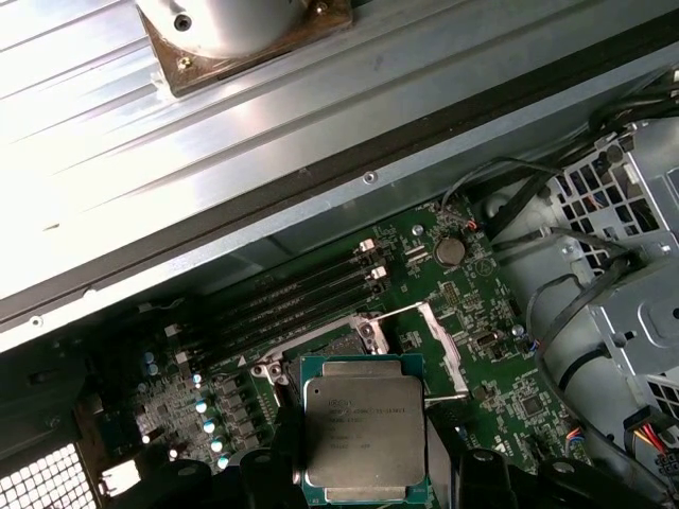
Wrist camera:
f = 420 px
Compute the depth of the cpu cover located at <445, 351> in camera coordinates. Approx. 299 mm
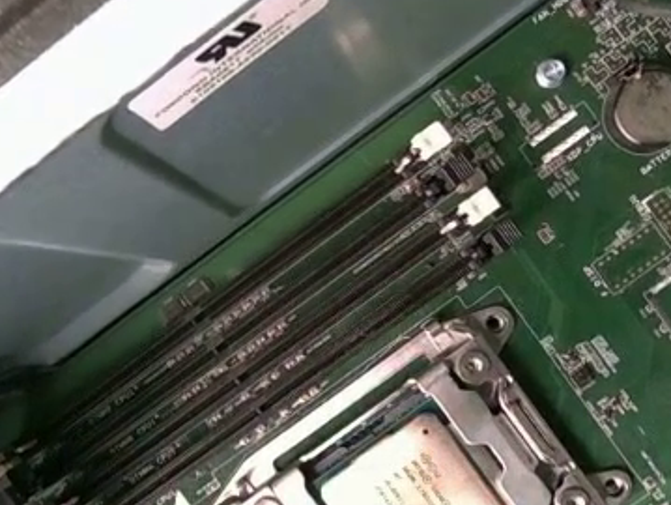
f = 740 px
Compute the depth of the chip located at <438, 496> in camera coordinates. Approx. 195 mm
